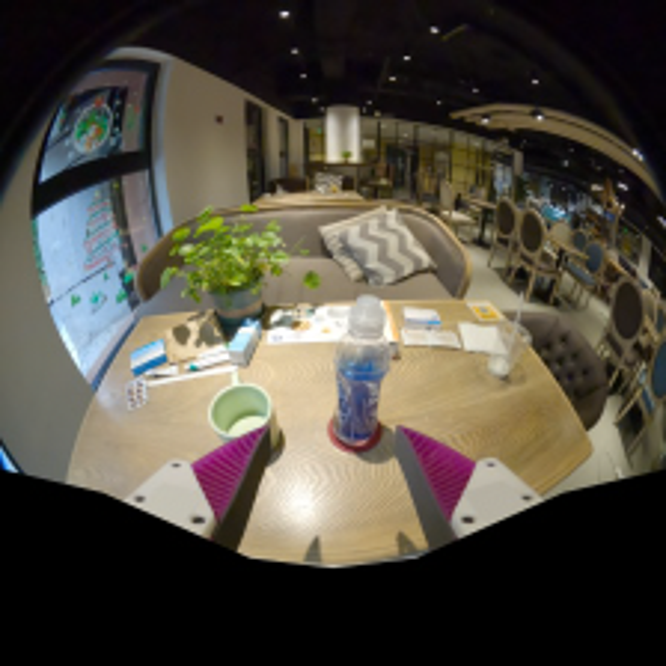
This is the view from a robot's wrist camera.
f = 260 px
### Compute the norm of the vector from the green cup located at (242, 411) to the surface at (251, 185).
4.06 meters.

### What's the depth to the green cup located at (242, 411)?
0.40 meters.

### Estimate the distance from the camera to the potted plant located at (230, 269).
0.52 meters.

### Which is at less depth: the surface at (239, 417) or the surface at (289, 298)?
The surface at (239, 417).

### I'd like to know which is nearer the camera: the table located at (506, 417) or the surface at (480, 165).
The table located at (506, 417).

### Could you estimate how far the surface at (251, 185) is from the camera?
3.46 meters.

### Give me the range from the camera to the surface at (367, 114).
4.17 meters.

### What's the distance to the surface at (322, 260) from the camera position?
1.52 meters.

